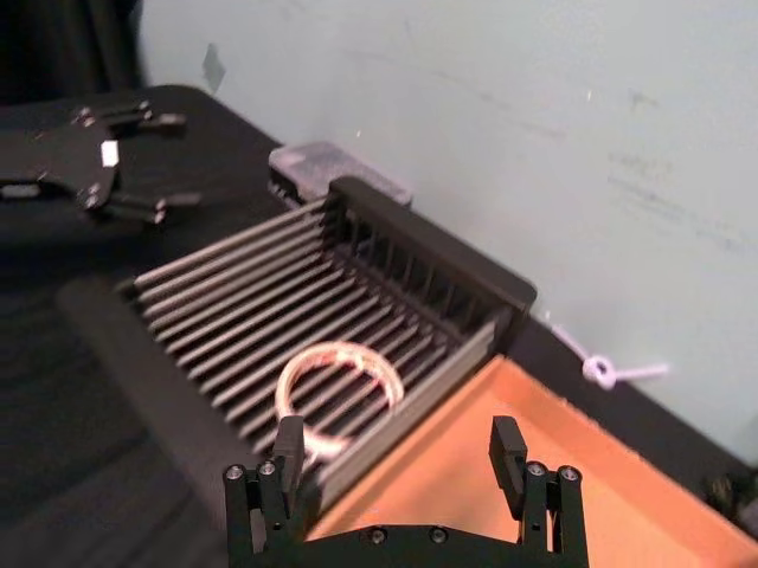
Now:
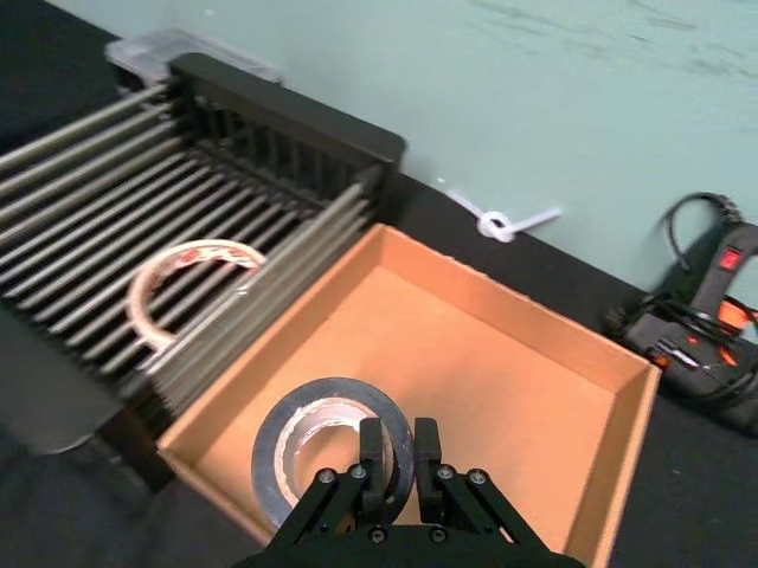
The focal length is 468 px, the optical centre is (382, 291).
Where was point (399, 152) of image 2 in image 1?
[532, 299]
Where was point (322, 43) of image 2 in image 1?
[460, 180]
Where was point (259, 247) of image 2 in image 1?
[386, 355]
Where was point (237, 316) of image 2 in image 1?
[383, 433]
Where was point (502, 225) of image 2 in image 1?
[606, 371]
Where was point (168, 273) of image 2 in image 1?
[308, 369]
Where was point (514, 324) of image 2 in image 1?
[618, 477]
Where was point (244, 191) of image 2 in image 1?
[373, 298]
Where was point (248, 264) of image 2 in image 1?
[375, 369]
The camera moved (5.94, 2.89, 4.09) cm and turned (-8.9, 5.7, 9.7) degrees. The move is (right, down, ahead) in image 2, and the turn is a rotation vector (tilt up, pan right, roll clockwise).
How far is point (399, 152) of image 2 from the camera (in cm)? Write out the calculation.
Match in image 1: (532, 299)
Lens distortion: small
Without the rotation = (532, 299) rotated by (8.9, -5.7, -9.7) degrees = (477, 206)
Disparity in x = 477 - 399 = 78 px
Pixels from centre = 477 - 382 = 95 px
Depth = (focal length * move right - pixels from centre * move ahead) / disparity = (468 * 5.94 - 95 * 4.09) / 78 = (2779.92 - 388.55) / 78 = 2391.37 / 78 = 30.7 cm
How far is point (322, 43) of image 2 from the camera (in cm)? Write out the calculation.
Match in image 1: (460, 180)
Lens distortion: small
Without the rotation = (460, 180) rotated by (8.9, -5.7, -9.7) degrees = (389, 93)
Disparity in x = 389 - 322 = 67 px
Pixels from centre = 389 - 382 = 7 px
Depth = (focal length * move right - pixels from centre * move ahead) / disparity = (468 * 5.94 - 7 * 4.09) / 67 = (2779.92 - 28.63) / 67 = 2751.29 / 67 = 41.1 cm
